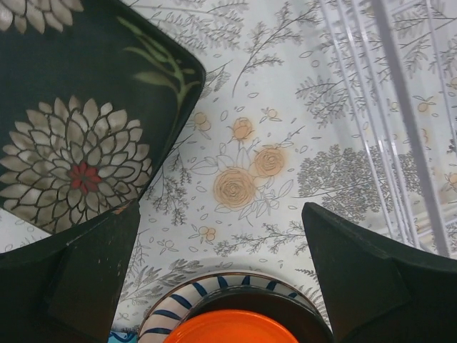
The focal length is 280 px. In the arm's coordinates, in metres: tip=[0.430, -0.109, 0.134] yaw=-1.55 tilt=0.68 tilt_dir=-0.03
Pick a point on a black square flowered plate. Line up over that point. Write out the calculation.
Black square flowered plate: at (101, 92)
Going straight down, the gripper lands at: (216, 170)
Error right in the image ≈ -0.097 m
Error up in the image ≈ 0.067 m
Image right, in the arm's axes = (cos(yaw), sin(yaw)) = (cos(-1.55), sin(-1.55)) = (0.021, -1.000)
Image up, in the arm's axes = (-sin(yaw), cos(yaw)) = (1.000, 0.021)
Move = error right × image right + error up × image up = -0.097 × (0.021, -1.000) + 0.067 × (1.000, 0.021) = (0.065, 0.098) m
New position = tip + move = (0.430, -0.109) + (0.065, 0.098) = (0.495, -0.011) m
Length of the move = √(0.065² + 0.098²) = 0.118 m
Lined up before the move (within 0.02 m)? 0.118 ≥ 0.02, so no
